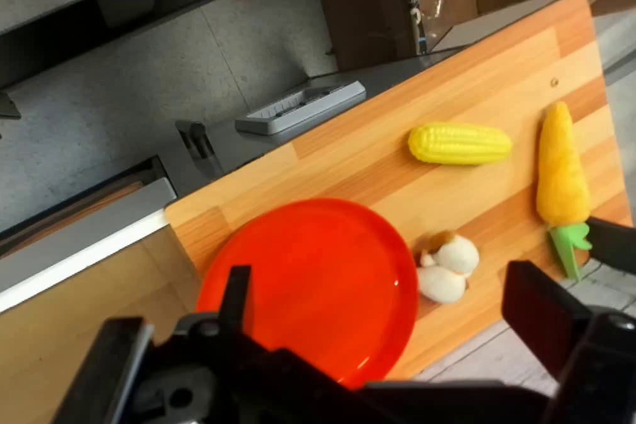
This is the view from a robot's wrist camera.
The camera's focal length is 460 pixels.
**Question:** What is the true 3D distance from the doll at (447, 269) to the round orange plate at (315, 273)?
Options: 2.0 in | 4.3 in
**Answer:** 4.3 in

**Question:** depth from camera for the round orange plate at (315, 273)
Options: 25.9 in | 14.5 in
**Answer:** 14.5 in

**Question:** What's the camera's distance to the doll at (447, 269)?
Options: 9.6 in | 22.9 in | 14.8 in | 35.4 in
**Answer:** 14.8 in

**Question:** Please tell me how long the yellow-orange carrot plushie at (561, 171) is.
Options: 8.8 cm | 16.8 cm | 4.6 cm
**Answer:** 16.8 cm

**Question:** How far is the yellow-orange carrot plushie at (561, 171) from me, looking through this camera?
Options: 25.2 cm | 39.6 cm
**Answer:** 39.6 cm

